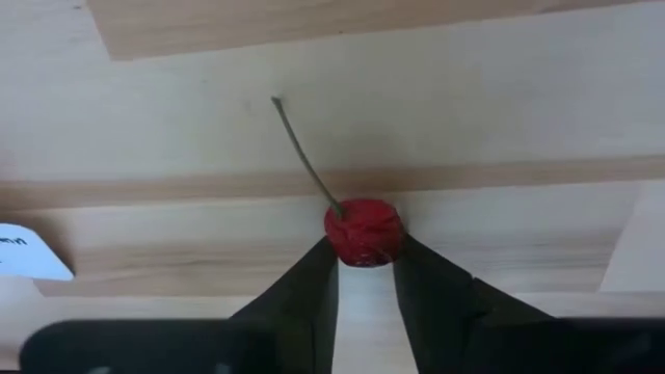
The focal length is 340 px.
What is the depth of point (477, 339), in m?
0.056
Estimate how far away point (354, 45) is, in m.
0.075
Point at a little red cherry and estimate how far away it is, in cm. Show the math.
Position in the image: (362, 232)
Edges: (326, 232), (402, 232)
Apparent size = 402 - 326 = 76 px
True size ≈ 2.1 cm
Distance from the camera = focal length × true size / apparent size = 340 × 2.1 / 76 = 9.4 cm
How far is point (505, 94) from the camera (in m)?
0.077
